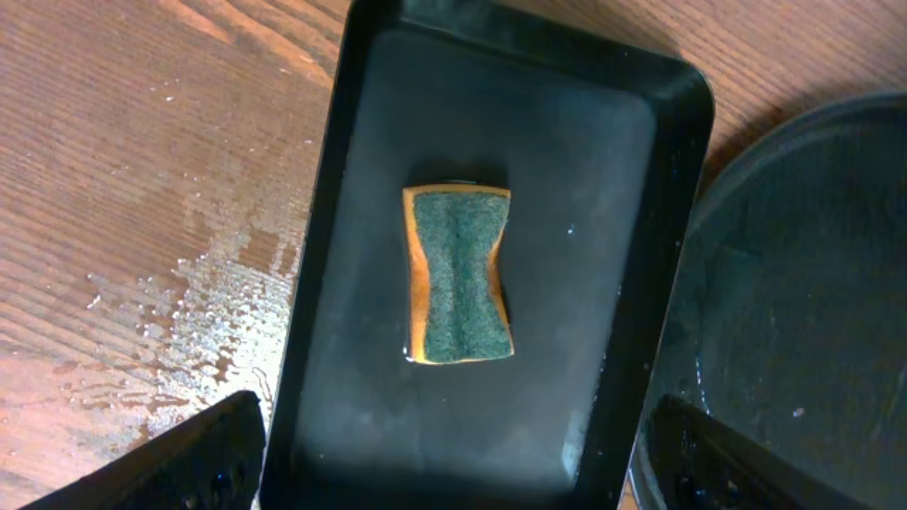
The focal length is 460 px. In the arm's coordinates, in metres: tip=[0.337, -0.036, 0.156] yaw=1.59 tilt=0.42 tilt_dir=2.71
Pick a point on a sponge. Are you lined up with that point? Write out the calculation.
Sponge: pixel (457, 276)
Where the gripper would land: (399, 294)
Error right in the picture ≈ 0.026 m
Error up in the picture ≈ 0.012 m
Picture right, in the arm's axes = (cos(yaw), sin(yaw)) = (cos(1.59), sin(1.59)) = (-0.019, 1.000)
Picture up, in the arm's axes = (-sin(yaw), cos(yaw)) = (-1.000, -0.019)
Move = error right · picture right + error up · picture up = 0.026 · (-0.019, 1.000) + 0.012 · (-1.000, -0.019) = (-0.012, 0.026) m
Target = tip + move = (0.337, -0.036) + (-0.012, 0.026) = (0.325, -0.010) m
Distance to move = √((-0.012)² + 0.026²) = 0.029 m
Lined up (within 0.02 m)? 0.029 ≥ 0.02, so no
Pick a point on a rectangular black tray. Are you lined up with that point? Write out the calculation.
Rectangular black tray: pixel (595, 213)
Where the gripper would land: (399, 294)
Error right in the picture ≈ 0.114 m
Error up in the picture ≈ 0.045 m
Picture right, in the arm's axes = (cos(yaw), sin(yaw)) = (cos(1.59), sin(1.59)) = (-0.019, 1.000)
Picture up, in the arm's axes = (-sin(yaw), cos(yaw)) = (-1.000, -0.019)
Move = error right · picture right + error up · picture up = 0.114 · (-0.019, 1.000) + 0.045 · (-1.000, -0.019) = (-0.047, 0.113) m
Target = tip + move = (0.337, -0.036) + (-0.047, 0.113) = (0.290, 0.077) m
Distance to move = √((-0.047)² + 0.113²) = 0.122 m
Lined up (within 0.02 m)? 0.122 ≥ 0.02, so no
